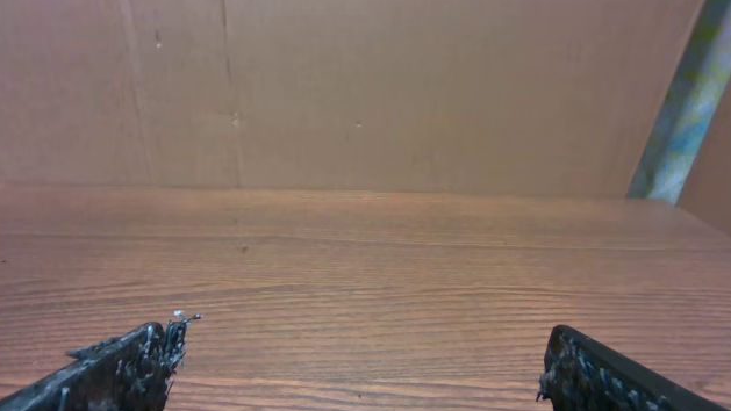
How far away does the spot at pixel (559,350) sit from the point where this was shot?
The depth is 0.090 meters.
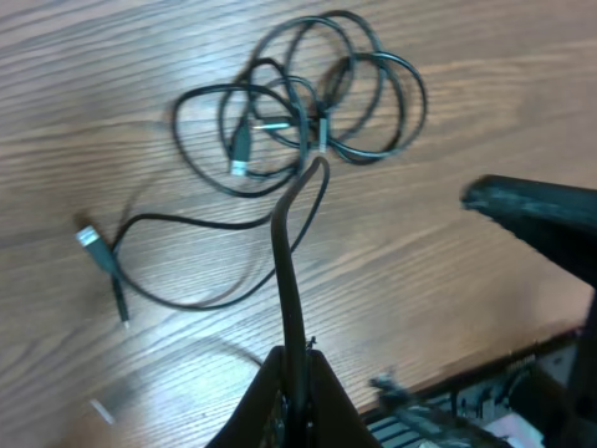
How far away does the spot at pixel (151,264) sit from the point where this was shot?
The depth is 0.349 meters.
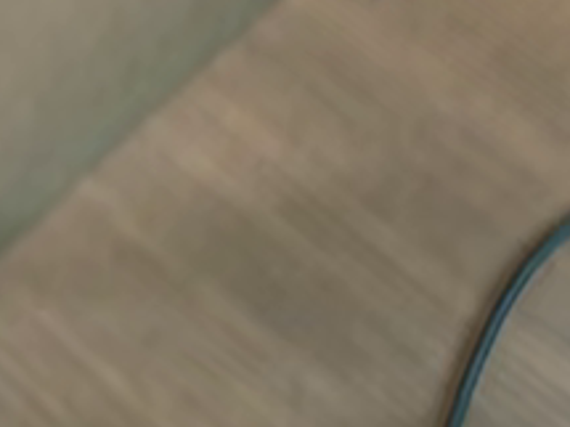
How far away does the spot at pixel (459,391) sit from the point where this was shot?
The depth is 0.207 meters.
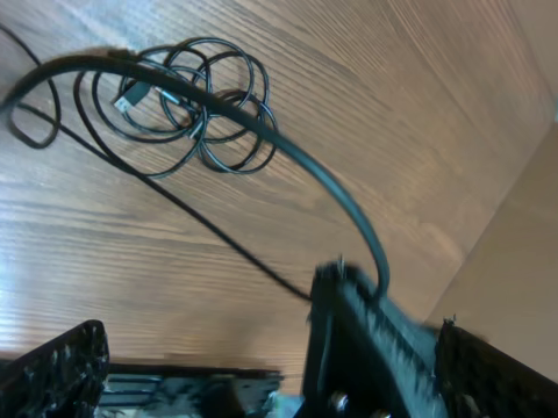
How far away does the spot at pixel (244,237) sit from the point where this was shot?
The depth is 0.522 meters.
